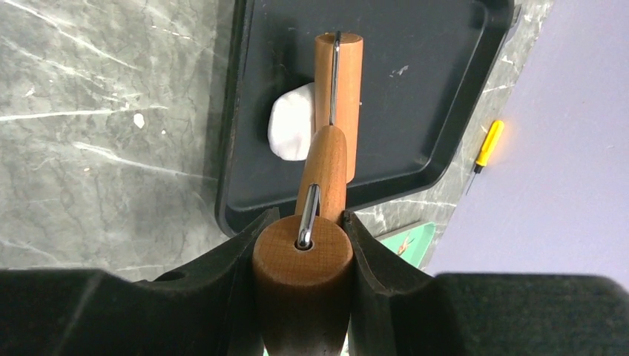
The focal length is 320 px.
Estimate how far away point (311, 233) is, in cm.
10.4
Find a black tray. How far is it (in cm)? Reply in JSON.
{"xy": [433, 38], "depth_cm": 32.7}
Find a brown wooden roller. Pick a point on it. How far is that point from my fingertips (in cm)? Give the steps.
Where the fingertips would meet: at (307, 217), depth ≈ 14.9 cm
Brown wooden roller: at (302, 277), depth ≈ 9.0 cm
Forward = object depth - fingertip depth = 9.0 - 14.9 = -5.9 cm
Right of the fingertips ≈ 0.1 cm
Down from the fingertips ≈ 1.0 cm
Total distance = sqrt(forward^2 + right^2 + down^2) = sqrt((-5.9)^2 + 0.1^2 + 1.0^2) = 6.0 cm
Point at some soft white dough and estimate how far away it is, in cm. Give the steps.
Pixel: (294, 107)
Edges: (285, 159), (296, 89)
Span in the image = sqrt((296 - 285)^2 + (159 - 89)^2) = 71 px
Real span ≈ 5.1 cm
Depth = focal length * real span / span in the image = 320 * 5.1 / 71 = 23.0 cm
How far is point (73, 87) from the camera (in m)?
0.154
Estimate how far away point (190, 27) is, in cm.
17.5
